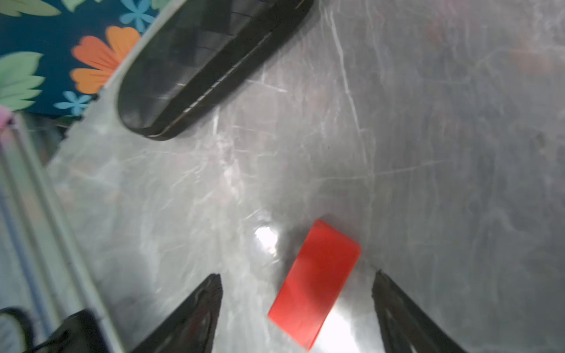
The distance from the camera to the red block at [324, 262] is 0.109 metres.
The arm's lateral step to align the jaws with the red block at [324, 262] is 0.019 metres to the right.
